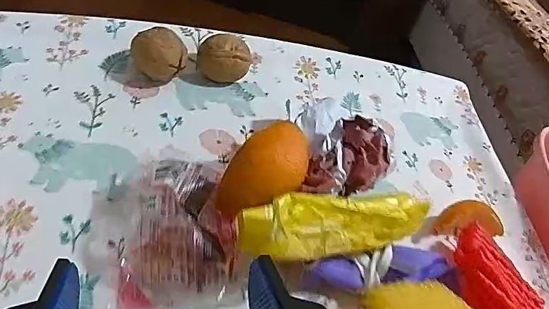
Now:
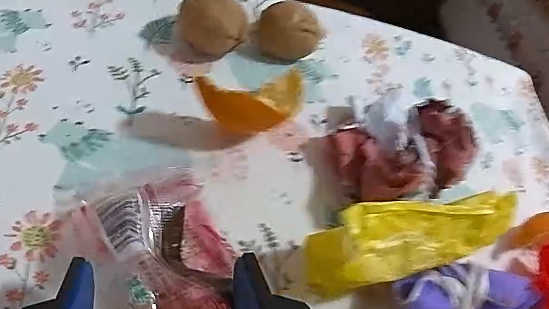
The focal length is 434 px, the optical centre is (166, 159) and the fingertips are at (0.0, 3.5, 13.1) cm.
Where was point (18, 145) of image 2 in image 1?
[2, 152]
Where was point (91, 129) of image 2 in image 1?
[59, 140]
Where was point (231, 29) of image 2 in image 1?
[172, 59]
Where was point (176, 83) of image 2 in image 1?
[128, 104]
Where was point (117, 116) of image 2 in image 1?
[79, 130]
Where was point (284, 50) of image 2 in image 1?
[218, 75]
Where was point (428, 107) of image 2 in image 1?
[352, 122]
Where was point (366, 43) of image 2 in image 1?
[298, 65]
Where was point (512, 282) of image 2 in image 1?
[423, 256]
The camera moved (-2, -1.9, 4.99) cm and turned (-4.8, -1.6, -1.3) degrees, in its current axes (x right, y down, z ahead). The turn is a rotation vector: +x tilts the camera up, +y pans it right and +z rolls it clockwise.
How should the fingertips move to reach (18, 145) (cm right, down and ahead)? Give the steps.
In image 1: (2, 152)
Lens distortion: small
Without the rotation = (2, 152) rotated by (4.8, 1.6, 1.3) degrees = (16, 112)
Disparity in y = 112 - 145 = -33 px
Pixels from centre = 112 - 159 = -47 px
Depth = (focal length * move down - pixels from centre * move ahead) / disparity = (434 * (-1.9) - (-47) * 4.99) / (-33) = (-824.6 - (-234.53)) / (-33) = -590.07 / (-33) = 17.9 cm
Right of the camera ≈ -6.4 cm
Down from the camera ≈ -0.6 cm
Offset = (right, down, depth) - fingertips = (-6.4, -0.6, 17.9) - (0.0, 3.5, 13.1) = (-6.4, -4.1, 4.8) cm
Is that point where the fingertips would close? no
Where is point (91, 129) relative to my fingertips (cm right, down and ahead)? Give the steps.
In image 1: (59, 140)
Lens distortion: small
Without the rotation = (59, 140) rotated by (4.8, 1.6, 1.3) degrees = (72, 101)
Disparity in y = 101 - 129 = -28 px
Pixels from centre = 101 - 159 = -58 px
Depth = (focal length * move down - pixels from centre * move ahead) / disparity = (434 * (-1.9) - (-58) * 4.99) / (-28) = (-824.6 - (-289.42)) / (-28) = -535.18 / (-28) = 19.1 cm
Right of the camera = (x - centre x) * depth / focal length = (91 - 166) * 19.1 / 434 = -3.3 cm
Down from the camera = (y - centre y) * depth / focal length = (129 - 159) * 19.1 / 434 = -1.3 cm
Offset = (right, down, depth) - fingertips = (-3.3, -1.3, 19.1) - (0.0, 3.5, 13.1) = (-3.3, -4.8, 6.0) cm
Is that point where the fingertips would close? no
